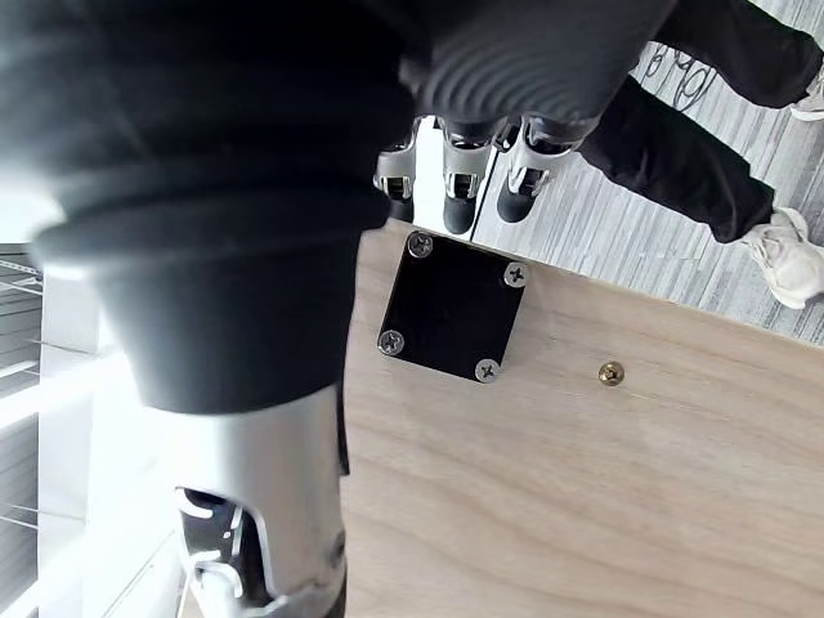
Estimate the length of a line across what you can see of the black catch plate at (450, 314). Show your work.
Actual size ≈ 5.7 cm
Opposite edges: (434, 368), (470, 247)
Apparent size = sqrt((470 - 434)^2 + (368 - 247)^2) = 126 px
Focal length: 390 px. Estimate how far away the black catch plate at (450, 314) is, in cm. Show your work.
Distance from the camera = focal length * actual size / apparent size = 390 * 5.7 / 126 = 17.6 cm
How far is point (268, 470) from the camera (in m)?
0.06
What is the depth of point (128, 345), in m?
0.06
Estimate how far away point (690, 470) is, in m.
0.18
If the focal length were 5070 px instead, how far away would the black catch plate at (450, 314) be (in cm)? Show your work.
Distance from the camera = focal length * actual size / apparent size = 5070 * 5.7 / 126 = 229.4 cm
